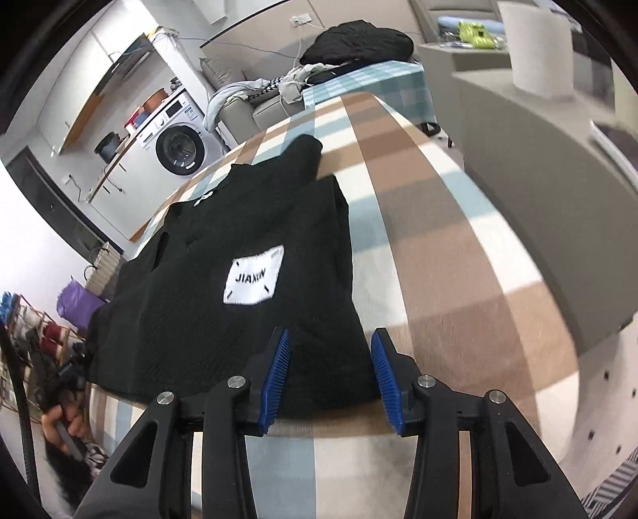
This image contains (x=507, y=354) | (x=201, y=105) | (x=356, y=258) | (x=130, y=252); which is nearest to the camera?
(x=507, y=354)

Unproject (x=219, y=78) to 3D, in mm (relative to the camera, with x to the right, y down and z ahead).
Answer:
(-984, -1779, 1503)

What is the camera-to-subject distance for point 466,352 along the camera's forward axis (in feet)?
0.373

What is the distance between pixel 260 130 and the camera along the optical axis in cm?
161.8

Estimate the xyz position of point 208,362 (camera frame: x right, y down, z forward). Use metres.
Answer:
(-0.098, 0.071, 0.173)

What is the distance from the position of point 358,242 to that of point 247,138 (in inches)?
75.55

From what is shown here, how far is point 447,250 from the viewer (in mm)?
154

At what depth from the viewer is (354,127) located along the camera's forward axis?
33.3cm

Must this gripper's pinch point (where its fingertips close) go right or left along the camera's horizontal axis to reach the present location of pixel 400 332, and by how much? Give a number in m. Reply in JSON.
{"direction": "right", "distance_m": 0.042}

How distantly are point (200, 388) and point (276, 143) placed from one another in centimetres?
44.1

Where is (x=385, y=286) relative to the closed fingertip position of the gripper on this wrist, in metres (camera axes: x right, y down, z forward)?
(0.038, -0.029, 0.032)

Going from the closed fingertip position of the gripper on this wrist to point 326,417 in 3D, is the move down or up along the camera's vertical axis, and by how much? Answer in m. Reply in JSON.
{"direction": "down", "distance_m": 0.046}

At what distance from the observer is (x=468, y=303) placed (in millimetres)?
128

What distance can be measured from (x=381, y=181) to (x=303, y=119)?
36.5cm

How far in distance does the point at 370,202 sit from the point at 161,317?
0.252m

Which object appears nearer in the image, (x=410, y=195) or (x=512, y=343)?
(x=512, y=343)

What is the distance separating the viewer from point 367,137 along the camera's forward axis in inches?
11.66

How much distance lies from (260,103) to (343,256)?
6.717 ft

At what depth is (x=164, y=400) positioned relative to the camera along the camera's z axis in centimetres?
6.4

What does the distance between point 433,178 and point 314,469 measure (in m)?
0.246

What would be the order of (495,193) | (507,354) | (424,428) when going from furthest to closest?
(495,193)
(507,354)
(424,428)

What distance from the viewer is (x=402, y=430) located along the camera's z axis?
6.4 cm

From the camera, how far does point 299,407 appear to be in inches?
4.89

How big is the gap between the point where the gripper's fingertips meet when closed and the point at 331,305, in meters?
0.032

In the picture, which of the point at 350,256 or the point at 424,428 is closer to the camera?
the point at 424,428

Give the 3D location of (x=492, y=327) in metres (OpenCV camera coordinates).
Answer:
(0.093, 0.030, 0.113)
